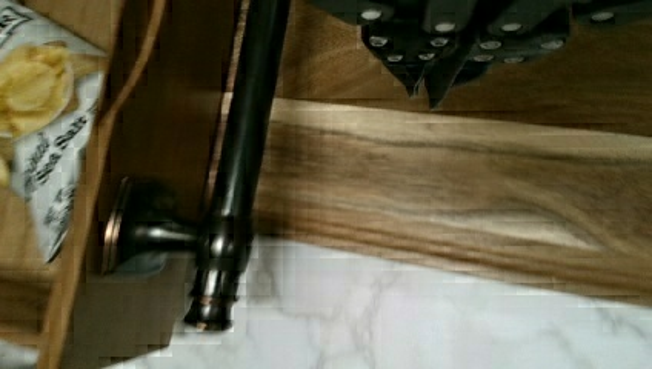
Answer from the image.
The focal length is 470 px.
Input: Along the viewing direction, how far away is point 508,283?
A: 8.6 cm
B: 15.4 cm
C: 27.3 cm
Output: C: 27.3 cm
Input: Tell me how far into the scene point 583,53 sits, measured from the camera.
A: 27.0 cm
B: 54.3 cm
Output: A: 27.0 cm
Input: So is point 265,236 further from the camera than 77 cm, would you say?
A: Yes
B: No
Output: B: No
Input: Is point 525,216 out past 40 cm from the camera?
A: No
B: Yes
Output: A: No
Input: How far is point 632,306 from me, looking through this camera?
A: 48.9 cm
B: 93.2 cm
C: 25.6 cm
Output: C: 25.6 cm
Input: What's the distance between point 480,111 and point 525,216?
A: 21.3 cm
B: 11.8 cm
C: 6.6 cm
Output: C: 6.6 cm
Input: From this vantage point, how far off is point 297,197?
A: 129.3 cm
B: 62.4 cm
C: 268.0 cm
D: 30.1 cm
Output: D: 30.1 cm
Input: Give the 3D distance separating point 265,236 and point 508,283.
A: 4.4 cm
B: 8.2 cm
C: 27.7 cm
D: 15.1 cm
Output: D: 15.1 cm
